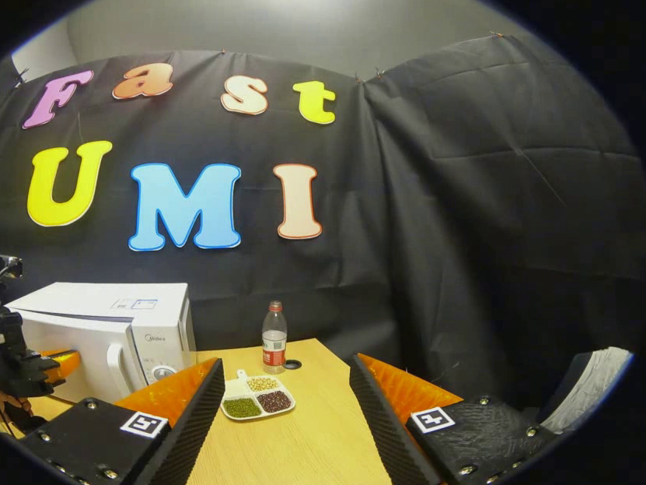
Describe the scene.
A gripper with orange and black fingers reaches over a light wooden table holding a divided white tray of beans or grains, a bottle and a white microwave. Behind the table hangs a black cloth with big colorful letters spelling "Fast UMI". Part of another gripper or robot arm shows at the left edge.
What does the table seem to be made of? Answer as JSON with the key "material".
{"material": "wood"}
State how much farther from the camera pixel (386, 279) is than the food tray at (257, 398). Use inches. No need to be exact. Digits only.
19
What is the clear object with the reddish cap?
It is a plastic bottle with a red and white label.
